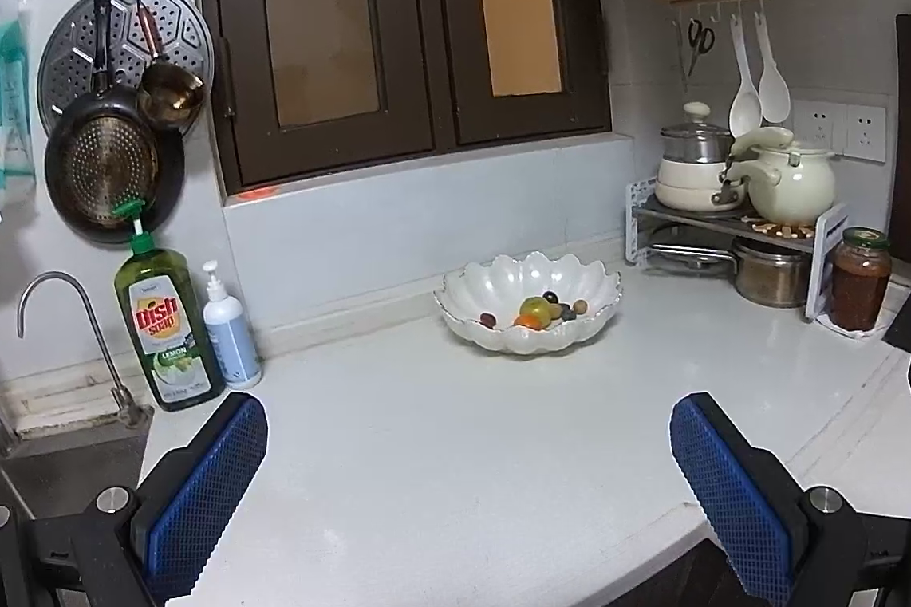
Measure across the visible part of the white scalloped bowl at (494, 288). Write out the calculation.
Real size ≈ 27.7 cm
Edges: (441, 312), (620, 294)
Apparent size = √((620 − 441)² + (312 − 294)²) = 180 px
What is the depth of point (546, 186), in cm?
89.4
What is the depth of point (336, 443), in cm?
52.6
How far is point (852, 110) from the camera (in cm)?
61.9
